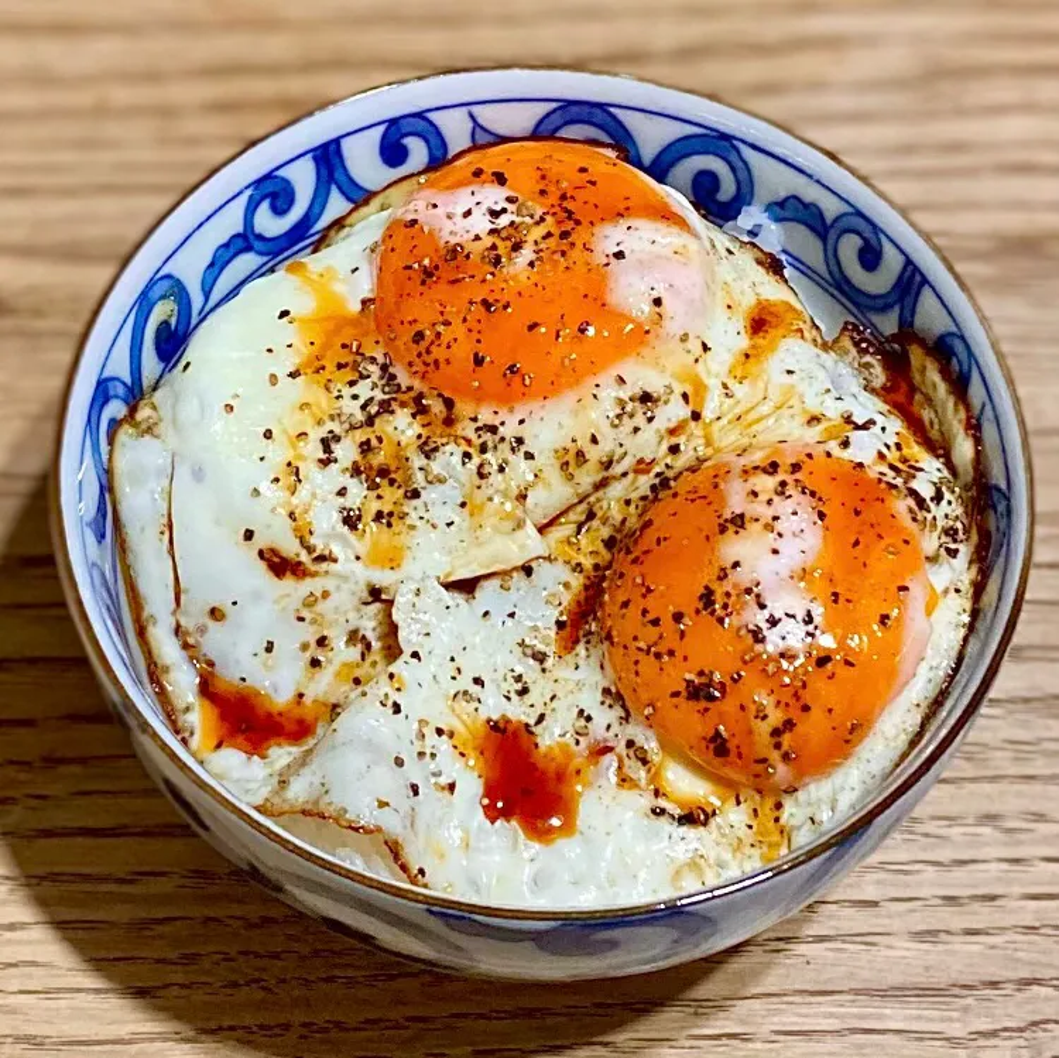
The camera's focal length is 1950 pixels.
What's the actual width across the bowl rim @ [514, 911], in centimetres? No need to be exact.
Looks like 11 centimetres.
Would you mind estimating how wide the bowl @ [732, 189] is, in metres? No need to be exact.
That'd be about 0.12 metres.
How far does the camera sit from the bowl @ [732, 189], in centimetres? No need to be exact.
29 centimetres, roughly.
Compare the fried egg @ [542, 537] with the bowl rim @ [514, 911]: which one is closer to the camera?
I'd say the bowl rim.
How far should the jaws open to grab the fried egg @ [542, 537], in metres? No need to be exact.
I'd put it at 0.12 metres.
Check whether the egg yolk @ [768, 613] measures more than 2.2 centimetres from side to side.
yes
